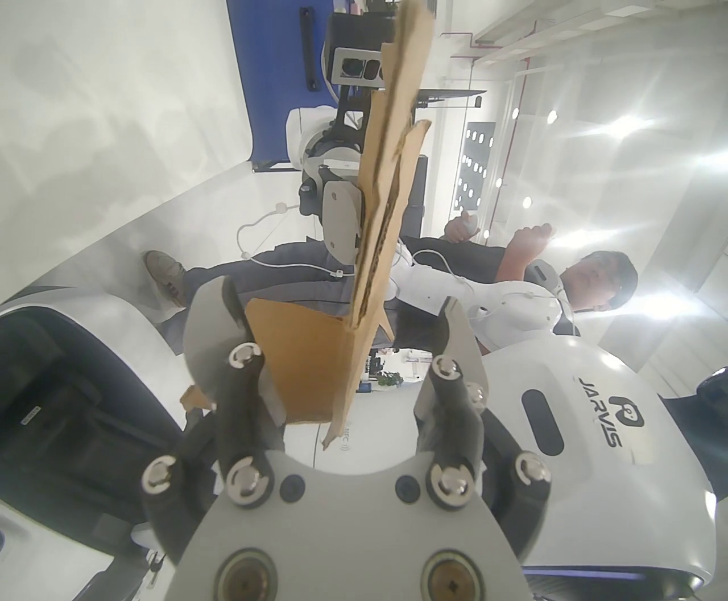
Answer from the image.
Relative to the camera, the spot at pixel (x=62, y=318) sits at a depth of 47.9 centimeters.
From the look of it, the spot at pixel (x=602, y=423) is 24.1 centimeters from the camera.
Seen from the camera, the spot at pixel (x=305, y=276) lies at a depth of 83.9 centimeters.
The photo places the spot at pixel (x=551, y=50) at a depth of 501.0 centimeters.
